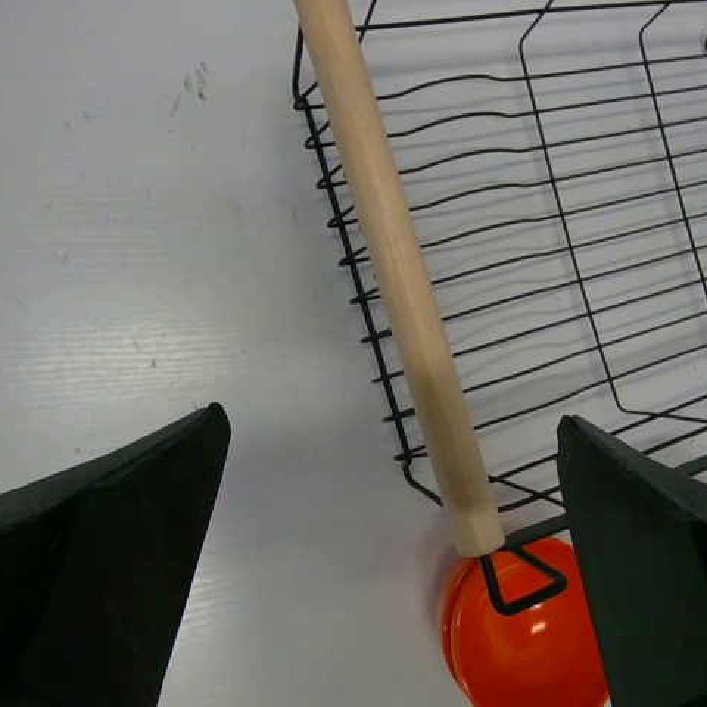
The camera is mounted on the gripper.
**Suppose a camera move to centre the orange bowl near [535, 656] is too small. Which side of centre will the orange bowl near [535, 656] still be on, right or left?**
right

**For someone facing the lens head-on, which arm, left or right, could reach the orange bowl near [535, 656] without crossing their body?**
left

